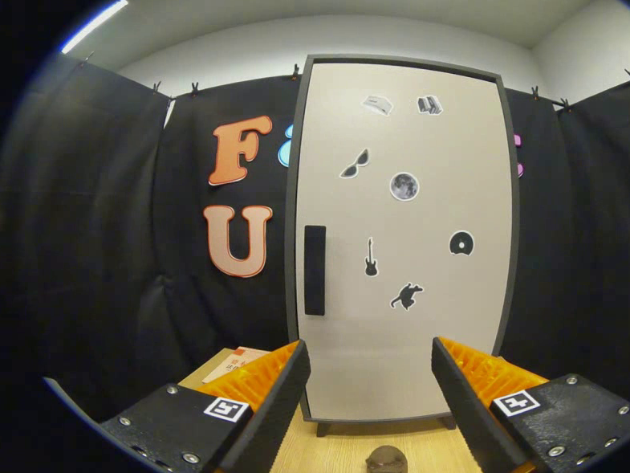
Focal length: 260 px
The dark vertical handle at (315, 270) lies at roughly 33.7 cm from the camera.
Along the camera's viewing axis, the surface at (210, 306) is 97.7 cm out.
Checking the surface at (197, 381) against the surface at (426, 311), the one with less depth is the surface at (426, 311).
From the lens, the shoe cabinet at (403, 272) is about 35.6 cm away.
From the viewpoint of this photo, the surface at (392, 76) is 34.5 cm away.
